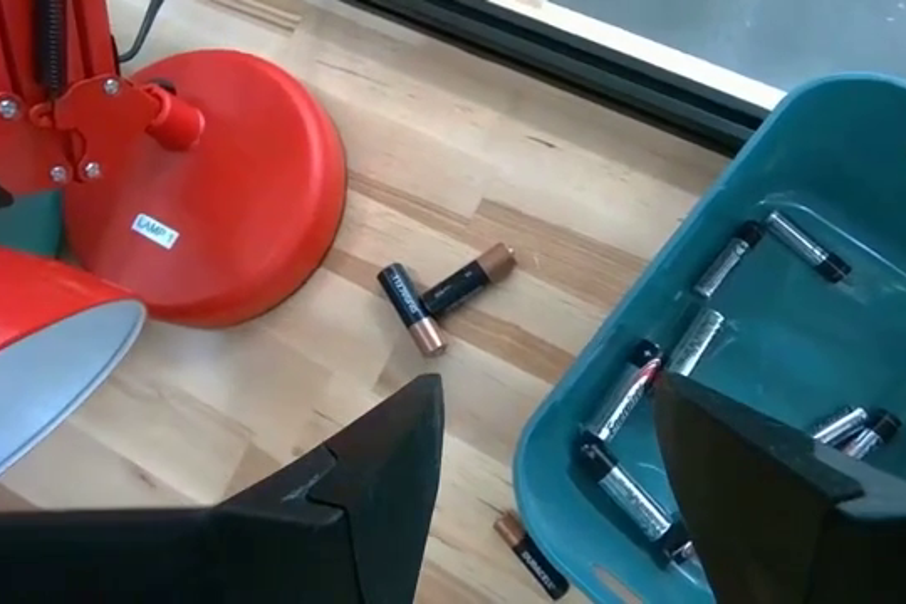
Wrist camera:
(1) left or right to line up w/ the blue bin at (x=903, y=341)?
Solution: right
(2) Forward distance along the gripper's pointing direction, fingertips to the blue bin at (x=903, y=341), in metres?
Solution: 0.134
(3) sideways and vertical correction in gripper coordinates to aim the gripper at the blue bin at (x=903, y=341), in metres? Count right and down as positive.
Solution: (0.176, 0.049)
